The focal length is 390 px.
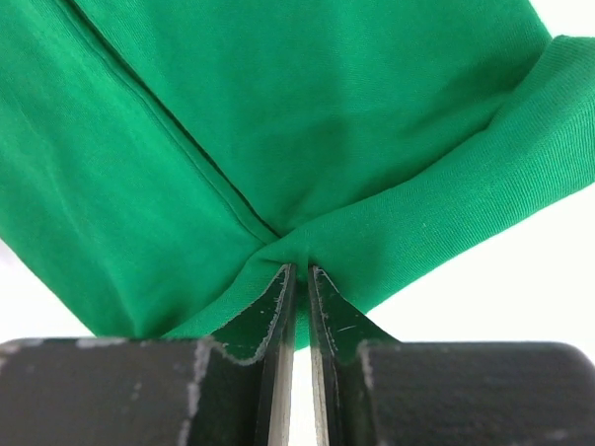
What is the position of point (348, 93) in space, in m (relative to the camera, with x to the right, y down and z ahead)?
(0.019, -0.048, 0.145)

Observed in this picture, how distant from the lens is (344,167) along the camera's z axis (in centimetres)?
15.2

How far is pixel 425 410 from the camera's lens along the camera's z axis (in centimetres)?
3.0

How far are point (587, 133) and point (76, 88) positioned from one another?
185mm

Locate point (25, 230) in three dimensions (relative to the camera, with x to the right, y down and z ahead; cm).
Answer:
(-13.0, 0.4, 18.4)

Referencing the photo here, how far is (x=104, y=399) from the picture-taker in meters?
0.03

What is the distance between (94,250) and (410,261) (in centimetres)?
14.3

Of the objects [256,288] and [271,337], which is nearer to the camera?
[271,337]

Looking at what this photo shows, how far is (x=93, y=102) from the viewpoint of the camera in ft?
0.52

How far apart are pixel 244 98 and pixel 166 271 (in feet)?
0.29

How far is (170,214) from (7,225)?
0.08 m

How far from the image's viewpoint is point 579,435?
0.094 feet

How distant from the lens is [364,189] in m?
0.15

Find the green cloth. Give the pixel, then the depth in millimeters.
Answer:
(310,169), 155 millimeters

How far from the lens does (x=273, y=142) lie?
15.4 cm

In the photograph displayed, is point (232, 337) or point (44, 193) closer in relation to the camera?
point (232, 337)

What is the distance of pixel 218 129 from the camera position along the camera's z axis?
0.504ft

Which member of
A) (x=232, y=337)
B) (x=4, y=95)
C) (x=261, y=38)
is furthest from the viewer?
(x=4, y=95)
